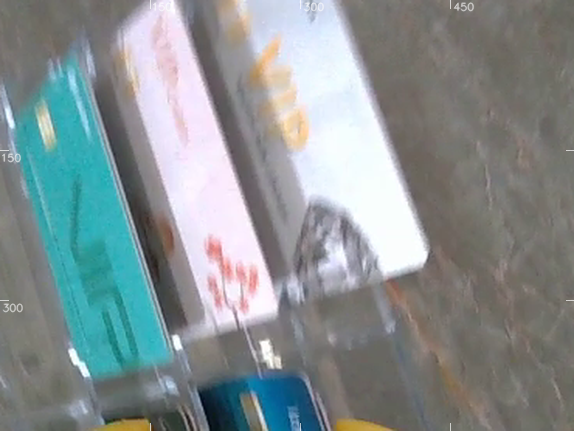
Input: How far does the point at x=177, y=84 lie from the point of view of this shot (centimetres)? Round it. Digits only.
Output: 15
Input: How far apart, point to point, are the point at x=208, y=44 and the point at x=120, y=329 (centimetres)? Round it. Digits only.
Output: 8
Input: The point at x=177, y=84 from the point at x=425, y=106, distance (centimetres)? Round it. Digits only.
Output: 15
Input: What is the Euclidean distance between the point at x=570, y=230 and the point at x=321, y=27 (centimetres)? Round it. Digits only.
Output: 19
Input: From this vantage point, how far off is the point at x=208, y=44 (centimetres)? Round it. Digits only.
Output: 16
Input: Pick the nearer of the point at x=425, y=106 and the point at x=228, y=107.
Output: point at x=228, y=107
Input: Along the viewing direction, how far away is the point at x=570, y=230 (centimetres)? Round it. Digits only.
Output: 28
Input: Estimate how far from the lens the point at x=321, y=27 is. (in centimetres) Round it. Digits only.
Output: 14
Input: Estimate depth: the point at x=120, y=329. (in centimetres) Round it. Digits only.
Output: 17
